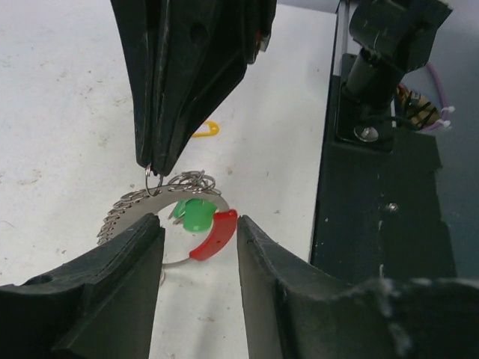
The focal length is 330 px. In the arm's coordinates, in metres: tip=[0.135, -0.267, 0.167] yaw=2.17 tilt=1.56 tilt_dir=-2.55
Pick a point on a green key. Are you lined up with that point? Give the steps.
Green key: pixel (196, 214)
Where the gripper would land if it went straight down: (193, 318)
Error right in the image: about -0.001 m
Error up in the image: about 0.029 m
Image right, in the arm's axes = (cos(yaw), sin(yaw)) = (cos(2.17), sin(2.17)) = (-0.564, 0.826)
Image up, in the arm's axes = (-sin(yaw), cos(yaw)) = (-0.826, -0.564)
Move = error right * image right + error up * image up = -0.001 * (-0.564, 0.826) + 0.029 * (-0.826, -0.564) = (-0.023, -0.017) m
New position = tip + move = (0.135, -0.267) + (-0.023, -0.017) = (0.112, -0.284) m
Distance to move = sqrt((-0.023)^2 + (-0.017)^2) = 0.029 m
Lined up (within 0.02 m)? 0.029 >= 0.02, so no
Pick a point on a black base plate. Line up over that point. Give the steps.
Black base plate: pixel (380, 225)
Where the gripper would land if it went straight down: (193, 318)
Error right in the image: about 0.189 m
Error up in the image: about 0.095 m
Image right, in the arm's axes = (cos(yaw), sin(yaw)) = (cos(2.17), sin(2.17)) = (-0.564, 0.826)
Image up, in the arm's axes = (-sin(yaw), cos(yaw)) = (-0.826, -0.564)
Move = error right * image right + error up * image up = 0.189 * (-0.564, 0.826) + 0.095 * (-0.826, -0.564) = (-0.185, 0.103) m
New position = tip + move = (0.135, -0.267) + (-0.185, 0.103) = (-0.050, -0.164) m
Distance to move = sqrt((-0.185)^2 + 0.103^2) = 0.212 m
Lined up to begin with (within 0.02 m)? 0.212 >= 0.02, so no
